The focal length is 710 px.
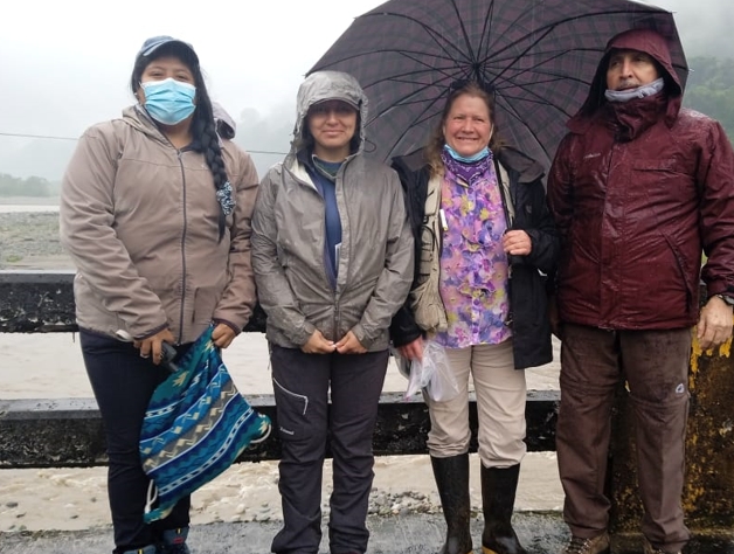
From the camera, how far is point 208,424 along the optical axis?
2669 millimetres

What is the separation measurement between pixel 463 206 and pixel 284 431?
114 cm

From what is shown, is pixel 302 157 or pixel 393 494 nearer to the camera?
pixel 302 157

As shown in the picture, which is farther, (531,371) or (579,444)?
(531,371)

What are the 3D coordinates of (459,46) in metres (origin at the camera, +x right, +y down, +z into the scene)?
(0.40, -0.98, 3.01)

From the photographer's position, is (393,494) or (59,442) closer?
(59,442)

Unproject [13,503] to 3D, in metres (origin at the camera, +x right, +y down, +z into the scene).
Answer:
(-2.82, 1.81, 5.85)

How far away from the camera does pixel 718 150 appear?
2.58m

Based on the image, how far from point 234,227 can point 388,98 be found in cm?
90

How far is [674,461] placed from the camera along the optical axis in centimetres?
271

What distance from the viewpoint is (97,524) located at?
5.46 m

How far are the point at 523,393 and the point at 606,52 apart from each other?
1407mm

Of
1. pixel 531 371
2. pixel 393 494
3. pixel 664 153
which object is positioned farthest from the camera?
pixel 531 371

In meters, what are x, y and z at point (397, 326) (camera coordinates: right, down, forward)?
(0.12, 0.20, 2.83)

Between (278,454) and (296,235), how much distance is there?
3.23 feet

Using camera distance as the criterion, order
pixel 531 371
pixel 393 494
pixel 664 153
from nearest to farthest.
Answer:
1. pixel 664 153
2. pixel 393 494
3. pixel 531 371

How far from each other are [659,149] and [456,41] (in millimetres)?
963

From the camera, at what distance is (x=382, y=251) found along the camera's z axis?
2749 mm

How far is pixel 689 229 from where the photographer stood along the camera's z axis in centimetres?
264

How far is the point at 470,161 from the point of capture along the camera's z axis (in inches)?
112

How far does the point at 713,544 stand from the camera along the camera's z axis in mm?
3046

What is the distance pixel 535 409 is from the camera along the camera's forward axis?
313cm

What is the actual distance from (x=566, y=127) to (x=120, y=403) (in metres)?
2.11
